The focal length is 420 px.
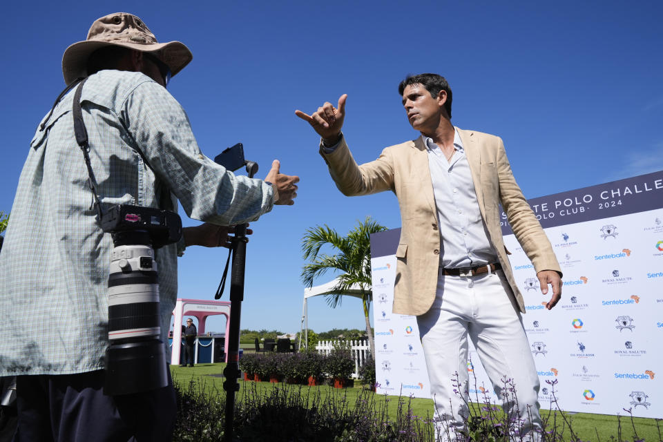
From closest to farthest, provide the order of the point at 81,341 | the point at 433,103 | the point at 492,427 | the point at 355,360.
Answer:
the point at 81,341
the point at 492,427
the point at 433,103
the point at 355,360

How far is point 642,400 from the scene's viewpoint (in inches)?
211

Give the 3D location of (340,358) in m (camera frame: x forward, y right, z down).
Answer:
(10.05, 0.21, 3.30)

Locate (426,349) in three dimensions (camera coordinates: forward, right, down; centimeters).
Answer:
(219, 50, 67)

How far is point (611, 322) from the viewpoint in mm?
5840

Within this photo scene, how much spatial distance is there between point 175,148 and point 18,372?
31.5 inches

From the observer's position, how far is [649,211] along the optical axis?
5.73m

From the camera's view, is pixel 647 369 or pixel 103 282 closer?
pixel 103 282

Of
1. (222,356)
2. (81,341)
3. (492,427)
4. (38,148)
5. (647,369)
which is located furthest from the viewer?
(222,356)

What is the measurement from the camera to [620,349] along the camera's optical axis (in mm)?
5688

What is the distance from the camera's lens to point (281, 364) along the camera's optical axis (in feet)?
34.8

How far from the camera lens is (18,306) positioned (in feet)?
4.06

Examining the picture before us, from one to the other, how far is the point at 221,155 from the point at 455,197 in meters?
1.32

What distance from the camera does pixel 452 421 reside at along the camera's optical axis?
201cm

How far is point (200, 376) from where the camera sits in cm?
1212

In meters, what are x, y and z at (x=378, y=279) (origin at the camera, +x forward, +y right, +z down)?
(9.17, 1.03, 1.27)

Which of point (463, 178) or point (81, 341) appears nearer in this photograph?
point (81, 341)

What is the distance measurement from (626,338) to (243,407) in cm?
510

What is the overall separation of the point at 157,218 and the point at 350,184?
126 cm

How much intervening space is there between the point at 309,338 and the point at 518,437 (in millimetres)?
17771

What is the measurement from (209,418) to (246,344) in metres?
41.0

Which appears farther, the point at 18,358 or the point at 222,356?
the point at 222,356

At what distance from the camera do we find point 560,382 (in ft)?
20.2
